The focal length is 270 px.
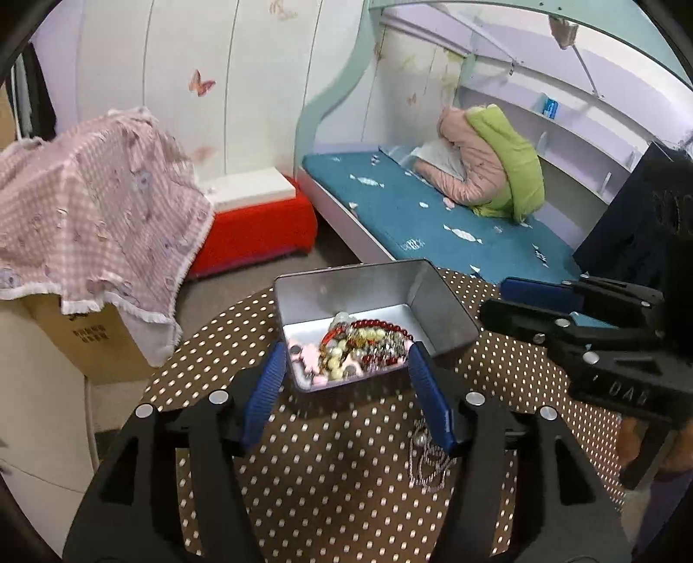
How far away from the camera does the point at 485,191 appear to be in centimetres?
107.2

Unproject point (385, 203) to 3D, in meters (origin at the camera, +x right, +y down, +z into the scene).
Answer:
(0.160, -0.308, 1.057)

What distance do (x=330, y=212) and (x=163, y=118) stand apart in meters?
0.92

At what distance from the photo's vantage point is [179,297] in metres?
1.06

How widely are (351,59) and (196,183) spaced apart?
98.5 cm

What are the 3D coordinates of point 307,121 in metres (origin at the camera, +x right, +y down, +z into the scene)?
(-0.203, -0.811, 1.187)

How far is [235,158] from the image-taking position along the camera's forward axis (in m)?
1.15

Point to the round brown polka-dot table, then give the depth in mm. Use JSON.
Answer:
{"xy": [328, 476], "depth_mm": 153}

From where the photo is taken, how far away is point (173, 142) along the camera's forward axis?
0.74 m

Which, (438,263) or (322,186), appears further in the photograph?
(322,186)

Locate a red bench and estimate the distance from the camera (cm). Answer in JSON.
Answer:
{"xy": [256, 229], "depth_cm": 110.2}

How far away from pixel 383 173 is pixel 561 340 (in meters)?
1.35

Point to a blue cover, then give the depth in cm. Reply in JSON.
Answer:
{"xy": [433, 216], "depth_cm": 105.1}

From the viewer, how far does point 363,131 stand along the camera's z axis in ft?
4.58

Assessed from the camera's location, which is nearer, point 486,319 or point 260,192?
point 486,319

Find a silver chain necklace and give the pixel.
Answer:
[427,464]

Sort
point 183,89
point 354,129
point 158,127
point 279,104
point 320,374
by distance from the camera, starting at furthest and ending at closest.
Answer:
point 354,129 → point 279,104 → point 183,89 → point 158,127 → point 320,374

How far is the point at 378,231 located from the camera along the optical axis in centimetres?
91.5

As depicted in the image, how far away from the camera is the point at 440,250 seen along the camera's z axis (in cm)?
87.8

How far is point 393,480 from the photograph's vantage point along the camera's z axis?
15.5 cm

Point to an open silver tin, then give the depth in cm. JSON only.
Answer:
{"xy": [427, 298], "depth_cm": 24.7}

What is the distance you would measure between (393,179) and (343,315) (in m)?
1.16
